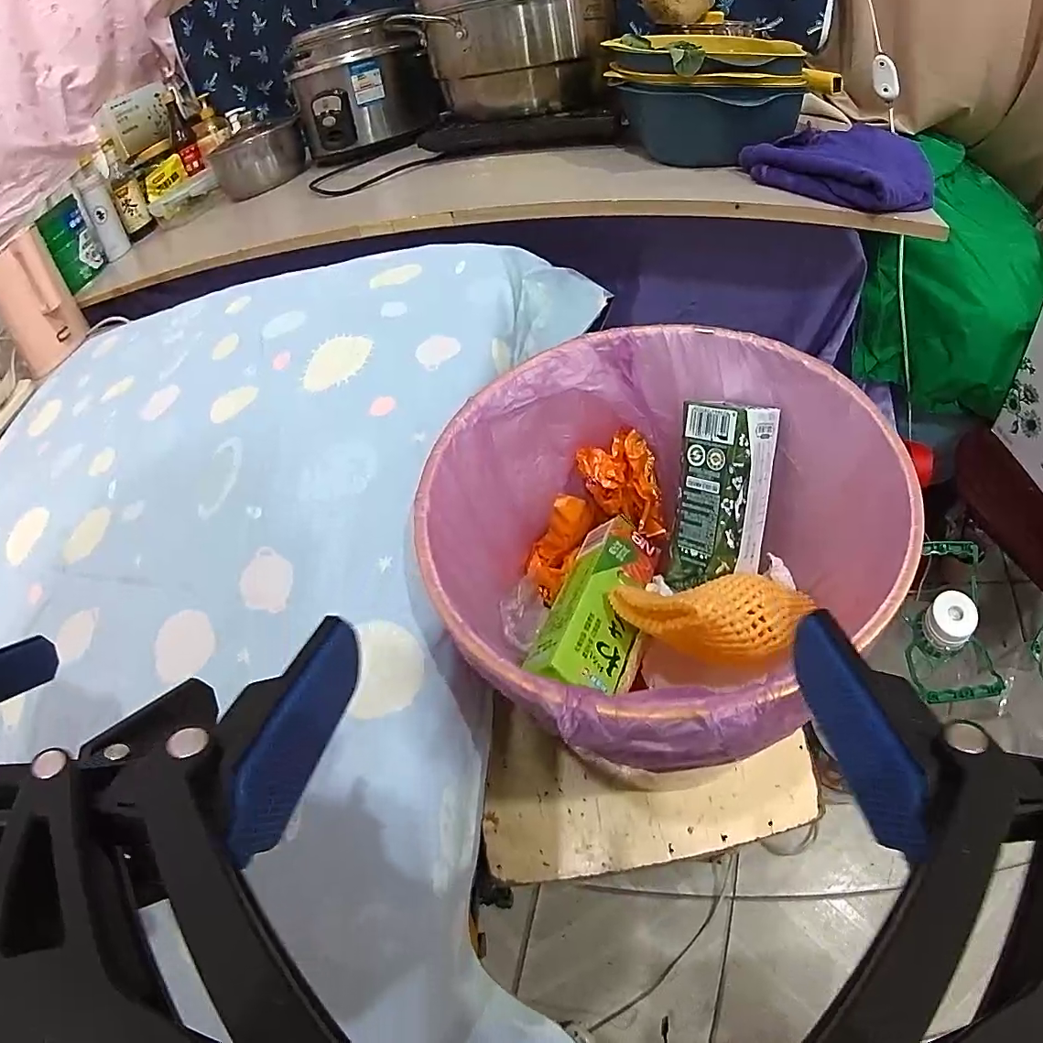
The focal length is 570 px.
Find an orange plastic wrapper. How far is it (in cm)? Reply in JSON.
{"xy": [622, 483], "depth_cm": 38.0}
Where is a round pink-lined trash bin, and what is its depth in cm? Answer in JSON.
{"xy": [846, 519], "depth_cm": 29.5}
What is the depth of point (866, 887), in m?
0.625
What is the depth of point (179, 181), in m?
0.865
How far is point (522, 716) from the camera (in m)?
0.431
